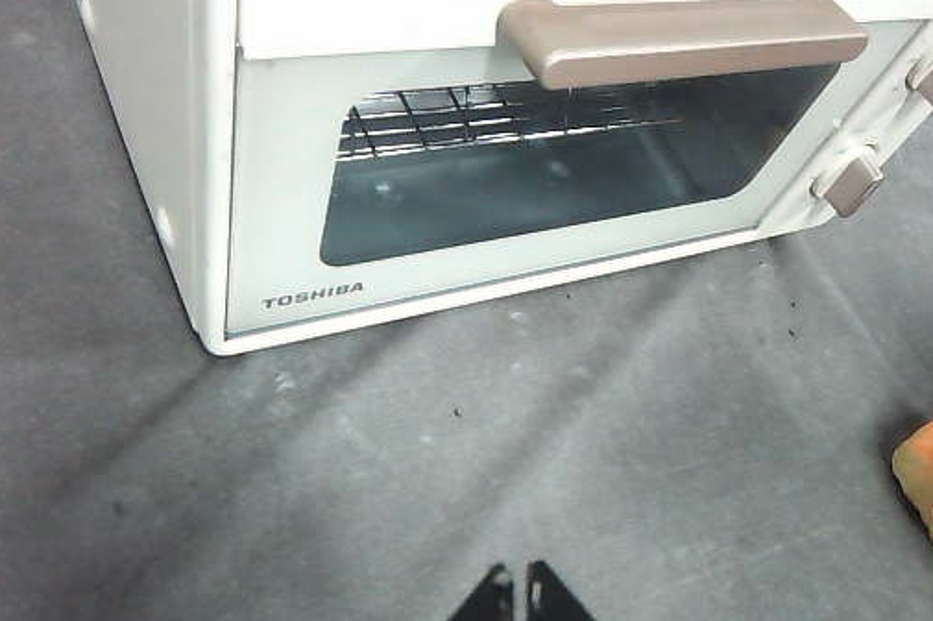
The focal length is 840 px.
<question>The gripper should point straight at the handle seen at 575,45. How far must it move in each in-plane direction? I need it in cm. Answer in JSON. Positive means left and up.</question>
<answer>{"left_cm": -1.5, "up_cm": 7.9}</answer>
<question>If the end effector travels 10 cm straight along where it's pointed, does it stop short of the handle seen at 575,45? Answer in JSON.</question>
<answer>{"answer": true}</answer>
